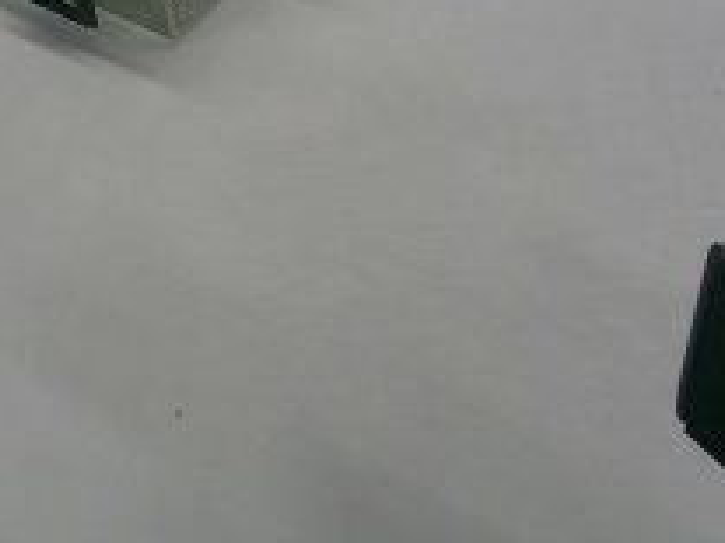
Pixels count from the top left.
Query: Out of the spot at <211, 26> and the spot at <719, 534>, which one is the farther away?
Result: Seen from the camera, of the spot at <211, 26> and the spot at <719, 534> the further one is the spot at <211, 26>.
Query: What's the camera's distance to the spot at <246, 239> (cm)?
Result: From the lens, the spot at <246, 239> is about 18.8 centimeters away.
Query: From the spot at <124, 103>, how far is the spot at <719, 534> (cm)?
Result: The estimated distance from the spot at <719, 534> to the spot at <124, 103> is 17.2 centimeters.
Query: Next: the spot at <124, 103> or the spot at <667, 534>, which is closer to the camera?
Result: From the camera's viewpoint, the closer of the spot at <124, 103> and the spot at <667, 534> is the spot at <667, 534>.
